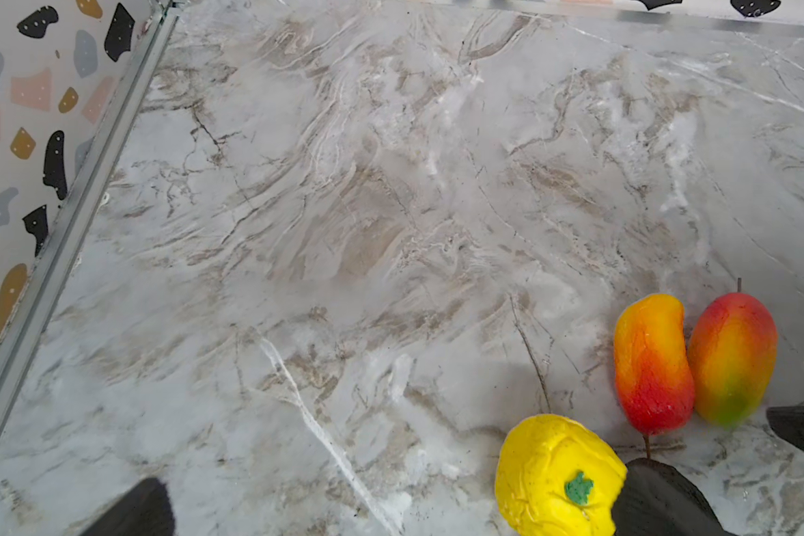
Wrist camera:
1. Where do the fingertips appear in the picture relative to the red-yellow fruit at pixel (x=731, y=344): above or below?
In the picture, the fingertips are below the red-yellow fruit at pixel (x=731, y=344).
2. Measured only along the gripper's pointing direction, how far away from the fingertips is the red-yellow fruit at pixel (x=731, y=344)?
Roughly 0.166m.
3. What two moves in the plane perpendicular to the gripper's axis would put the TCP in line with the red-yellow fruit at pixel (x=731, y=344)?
Move the gripper 0.214m right and 0.095m down.
